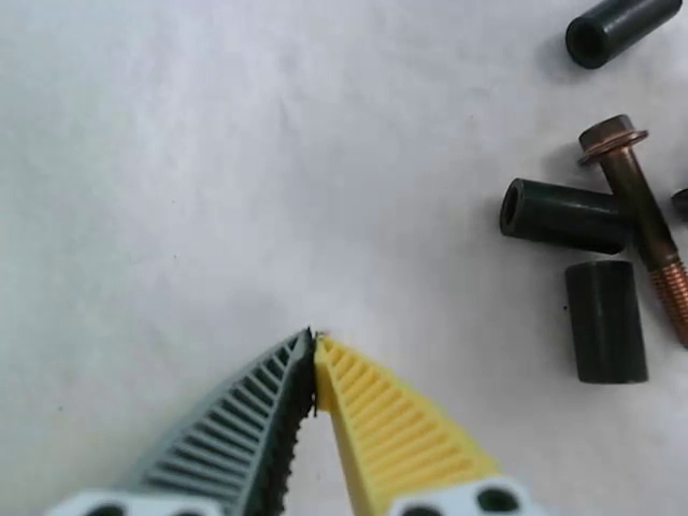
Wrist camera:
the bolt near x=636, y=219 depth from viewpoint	149 mm
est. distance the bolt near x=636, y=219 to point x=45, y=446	186 mm
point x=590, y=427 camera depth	142 mm
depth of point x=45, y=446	138 mm
